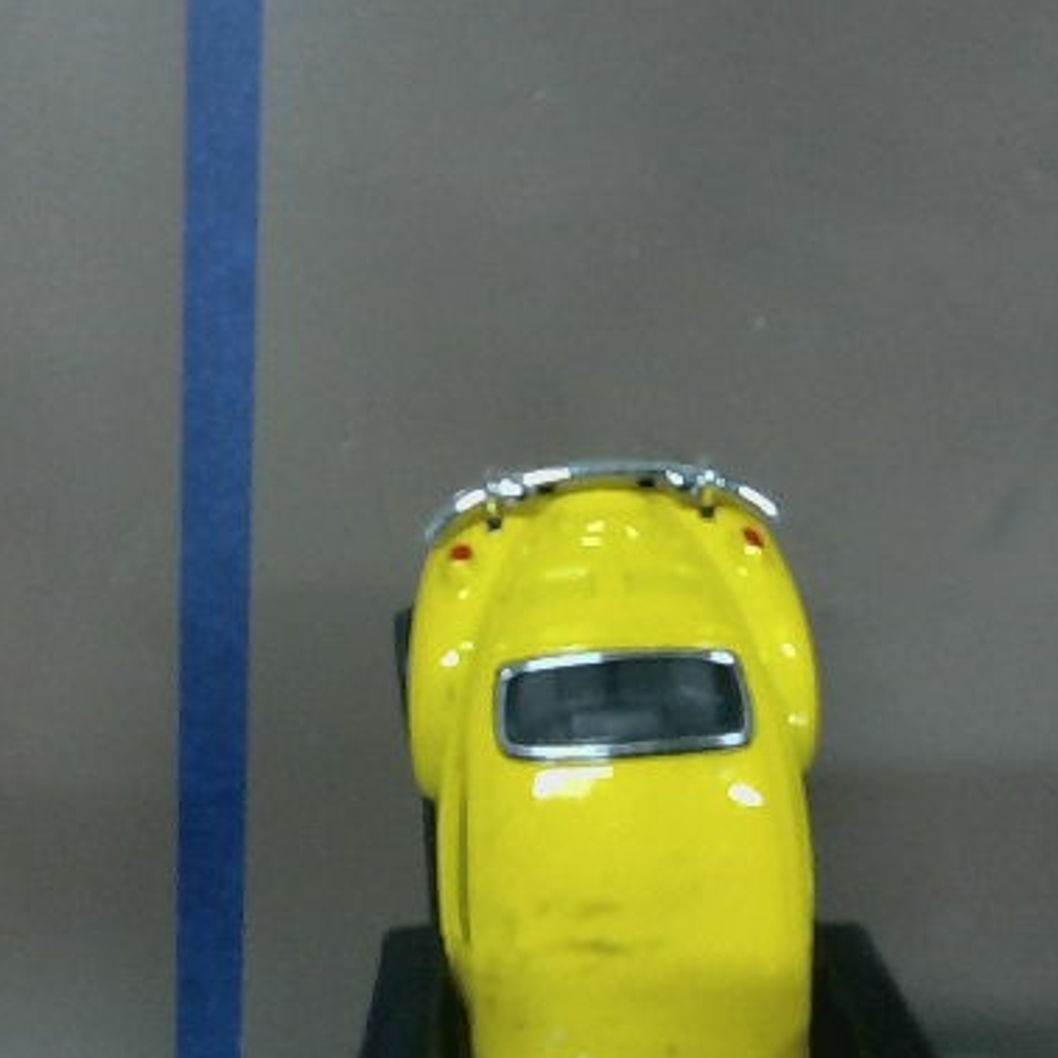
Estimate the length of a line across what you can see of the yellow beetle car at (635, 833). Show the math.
Real span ~ 4.0 cm
Edge pixels: (434, 838), (806, 830)
Span in pixels = sqrt((806 - 434)**2 + (838 - 830)**2) = 372 px
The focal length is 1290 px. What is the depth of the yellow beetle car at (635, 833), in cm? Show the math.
Distance from the camera = focal length * real span / span in pixels = 1290 * 4.0 / 372 = 13.9 cm
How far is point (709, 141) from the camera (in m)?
0.179
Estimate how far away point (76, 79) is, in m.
0.175
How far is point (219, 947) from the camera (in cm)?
19.7
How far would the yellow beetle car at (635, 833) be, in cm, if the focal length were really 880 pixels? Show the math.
Distance from the camera = focal length * real span / span in pixels = 880 * 4.0 / 372 = 9.5 cm
